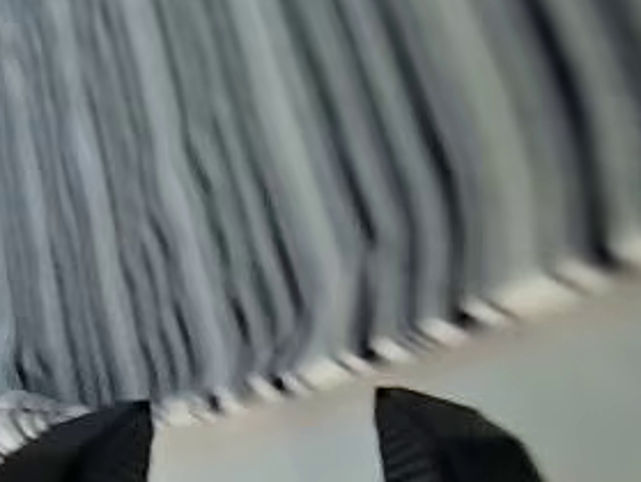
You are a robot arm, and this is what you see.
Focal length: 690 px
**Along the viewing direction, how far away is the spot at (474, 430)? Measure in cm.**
Looks like 7.5 cm.

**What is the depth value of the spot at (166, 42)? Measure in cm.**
Estimated at 20.7 cm.

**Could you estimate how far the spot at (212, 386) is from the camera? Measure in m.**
That's 0.172 m.

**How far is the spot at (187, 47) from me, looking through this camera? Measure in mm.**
200 mm.

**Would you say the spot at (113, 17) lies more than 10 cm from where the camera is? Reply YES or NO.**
YES

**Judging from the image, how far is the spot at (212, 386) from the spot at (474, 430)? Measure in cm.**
The distance is about 10.8 cm.

